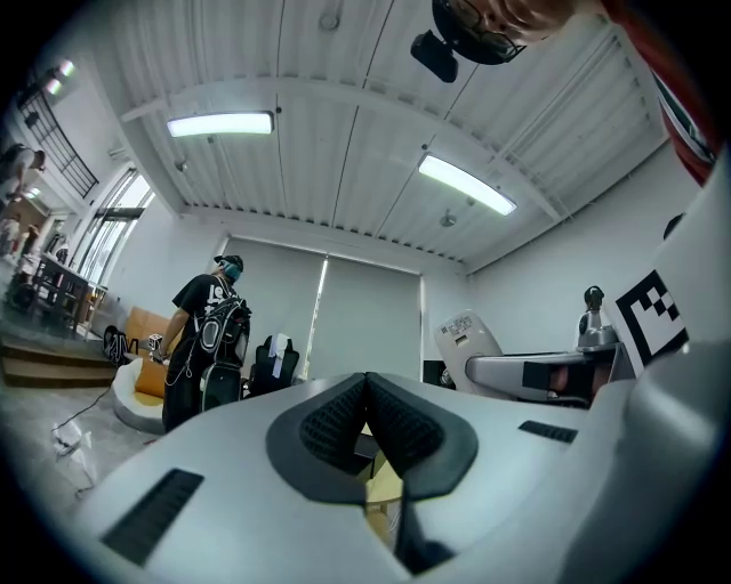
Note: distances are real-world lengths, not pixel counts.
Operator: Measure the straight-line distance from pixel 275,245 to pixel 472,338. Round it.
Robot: 343 cm
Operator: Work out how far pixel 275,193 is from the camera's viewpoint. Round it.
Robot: 227 cm
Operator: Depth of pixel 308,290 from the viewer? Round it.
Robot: 288 cm
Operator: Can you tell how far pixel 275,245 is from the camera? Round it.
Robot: 294 cm
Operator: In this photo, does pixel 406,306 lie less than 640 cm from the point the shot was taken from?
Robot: Yep
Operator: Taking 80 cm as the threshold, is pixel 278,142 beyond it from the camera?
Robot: Yep
